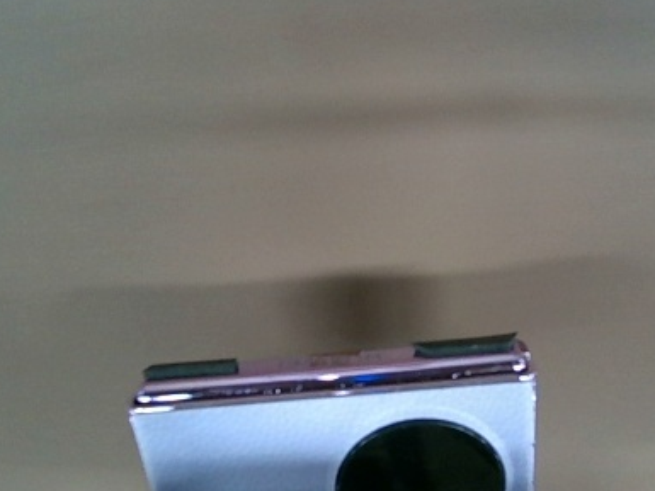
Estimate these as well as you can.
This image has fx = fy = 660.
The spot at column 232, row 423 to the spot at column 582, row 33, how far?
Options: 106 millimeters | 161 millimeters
106 millimeters
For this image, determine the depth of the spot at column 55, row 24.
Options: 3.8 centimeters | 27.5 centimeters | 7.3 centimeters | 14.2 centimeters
14.2 centimeters
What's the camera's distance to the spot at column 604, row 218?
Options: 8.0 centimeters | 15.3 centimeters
15.3 centimeters
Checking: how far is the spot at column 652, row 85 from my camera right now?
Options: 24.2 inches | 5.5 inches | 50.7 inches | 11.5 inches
5.5 inches
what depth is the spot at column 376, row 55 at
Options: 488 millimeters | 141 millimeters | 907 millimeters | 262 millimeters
141 millimeters
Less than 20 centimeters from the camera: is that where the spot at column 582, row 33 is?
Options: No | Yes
Yes
